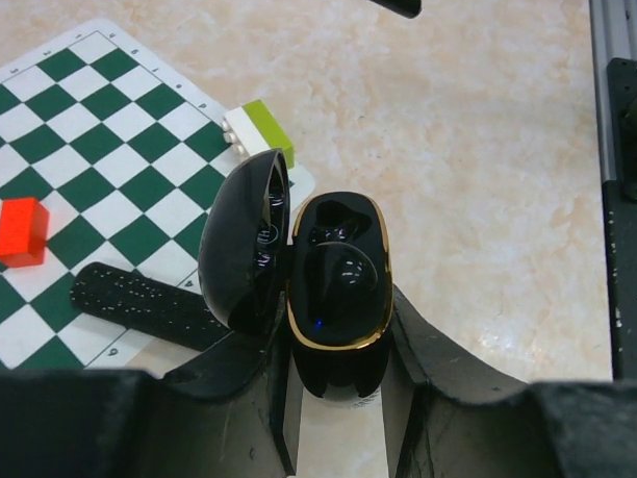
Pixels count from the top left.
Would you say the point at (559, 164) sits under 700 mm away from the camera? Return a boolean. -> true
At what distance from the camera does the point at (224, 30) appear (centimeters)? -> 51.3 cm.
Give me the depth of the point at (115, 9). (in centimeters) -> The point at (115, 9) sits about 52.3 cm away.
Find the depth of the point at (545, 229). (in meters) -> 0.405 m.
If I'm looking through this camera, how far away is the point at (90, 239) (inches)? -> Roughly 15.2 in.
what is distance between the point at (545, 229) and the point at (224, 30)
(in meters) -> Just about 0.406 m.
